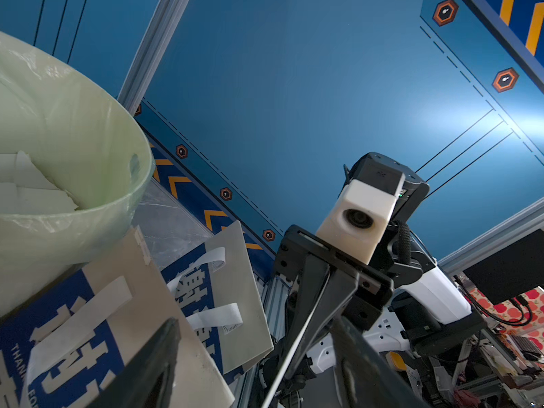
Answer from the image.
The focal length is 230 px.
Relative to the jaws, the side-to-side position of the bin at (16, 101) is 33.4 centimeters left.
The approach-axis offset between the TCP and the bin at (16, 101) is 27.8 centimeters.
